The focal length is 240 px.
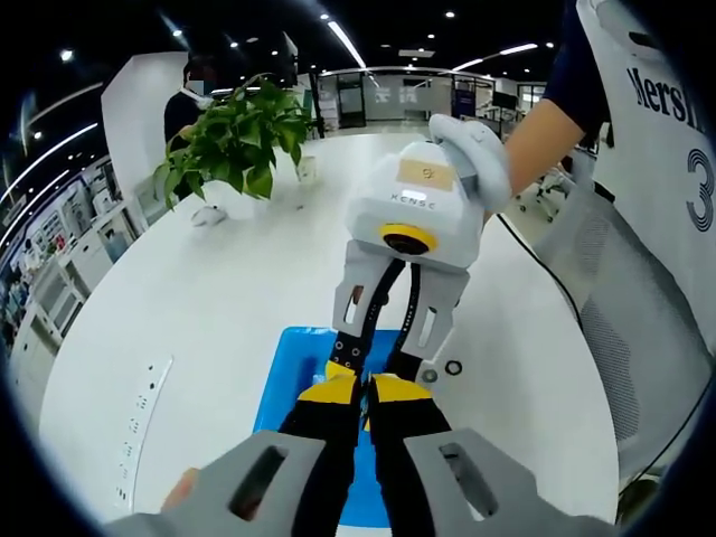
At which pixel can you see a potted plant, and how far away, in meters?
[229, 135], 0.333 meters

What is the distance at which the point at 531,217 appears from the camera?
1865 mm

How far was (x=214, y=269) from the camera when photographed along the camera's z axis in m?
0.388

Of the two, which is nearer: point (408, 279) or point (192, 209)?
point (408, 279)

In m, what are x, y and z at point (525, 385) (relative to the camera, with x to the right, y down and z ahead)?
(0.175, 0.125, 0.185)

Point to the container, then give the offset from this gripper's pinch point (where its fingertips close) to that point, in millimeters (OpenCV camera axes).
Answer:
(294, 358), offset (-71, 32, 102)

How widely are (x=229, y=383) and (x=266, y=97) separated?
553 millimetres

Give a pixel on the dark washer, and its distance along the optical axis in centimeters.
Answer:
[452, 367], 22.0 centimeters

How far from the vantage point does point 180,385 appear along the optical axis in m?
0.205

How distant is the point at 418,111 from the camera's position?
502.3cm

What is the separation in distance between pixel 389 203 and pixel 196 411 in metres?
0.291

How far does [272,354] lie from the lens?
0.249 m

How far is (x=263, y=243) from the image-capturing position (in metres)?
0.440

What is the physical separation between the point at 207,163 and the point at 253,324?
0.333 meters

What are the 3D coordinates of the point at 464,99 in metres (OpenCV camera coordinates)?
(2.537, -4.196, 4.289)

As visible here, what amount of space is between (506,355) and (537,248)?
0.254 meters

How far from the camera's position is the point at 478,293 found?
0.966ft

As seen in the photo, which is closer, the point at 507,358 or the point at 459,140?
the point at 459,140

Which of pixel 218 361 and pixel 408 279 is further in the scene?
pixel 408 279

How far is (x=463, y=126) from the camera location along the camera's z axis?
0.095m
